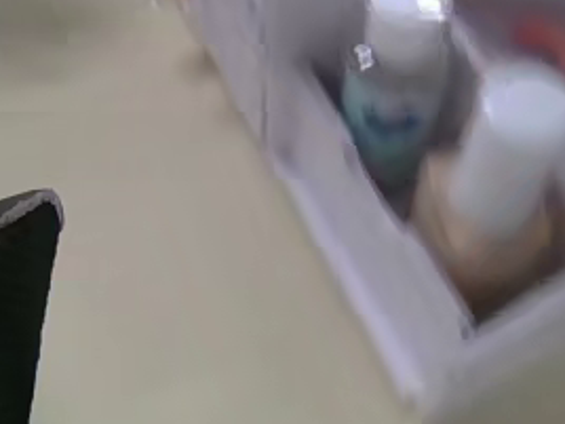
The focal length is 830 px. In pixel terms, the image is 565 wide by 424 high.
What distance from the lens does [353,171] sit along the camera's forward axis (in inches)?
10.29

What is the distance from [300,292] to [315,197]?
1.36 inches

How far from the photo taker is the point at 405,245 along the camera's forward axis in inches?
9.53

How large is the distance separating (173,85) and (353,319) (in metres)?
0.124

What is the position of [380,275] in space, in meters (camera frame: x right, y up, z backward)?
(0.032, -0.020, -0.273)

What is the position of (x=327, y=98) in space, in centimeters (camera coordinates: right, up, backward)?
(1.5, 3.9, -28.1)

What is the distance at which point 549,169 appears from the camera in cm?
21.6

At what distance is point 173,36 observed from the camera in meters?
0.359

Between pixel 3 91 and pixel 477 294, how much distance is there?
0.691 ft

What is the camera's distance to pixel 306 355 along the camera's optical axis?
29.5 centimetres

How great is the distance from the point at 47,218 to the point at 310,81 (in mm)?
186

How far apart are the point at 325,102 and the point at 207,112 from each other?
0.084 m

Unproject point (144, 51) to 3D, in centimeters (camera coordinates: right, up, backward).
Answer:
(-6.0, 6.9, -35.5)

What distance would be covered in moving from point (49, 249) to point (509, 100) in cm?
13.9

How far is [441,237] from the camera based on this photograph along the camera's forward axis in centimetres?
25.0

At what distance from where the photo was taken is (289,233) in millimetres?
317

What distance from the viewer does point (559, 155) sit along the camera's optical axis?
0.210 m

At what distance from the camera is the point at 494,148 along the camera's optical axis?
0.697 feet
